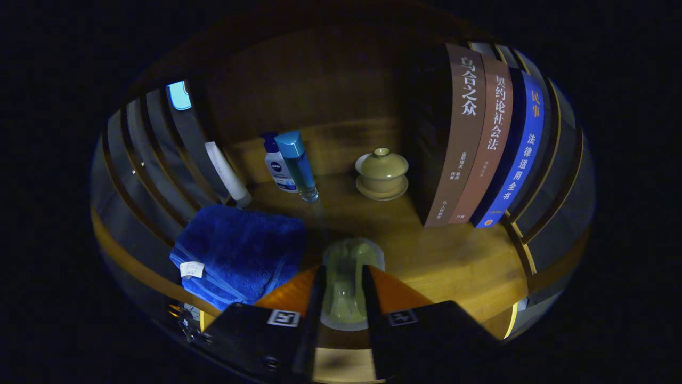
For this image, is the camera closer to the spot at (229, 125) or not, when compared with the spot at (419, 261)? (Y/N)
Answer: N
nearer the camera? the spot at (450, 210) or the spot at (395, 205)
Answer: the spot at (450, 210)
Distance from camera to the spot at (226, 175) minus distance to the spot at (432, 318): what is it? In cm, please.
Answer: 20.7 cm
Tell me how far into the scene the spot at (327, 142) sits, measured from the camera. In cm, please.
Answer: 29.5 cm
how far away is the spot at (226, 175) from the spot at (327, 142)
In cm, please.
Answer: 19.7 cm
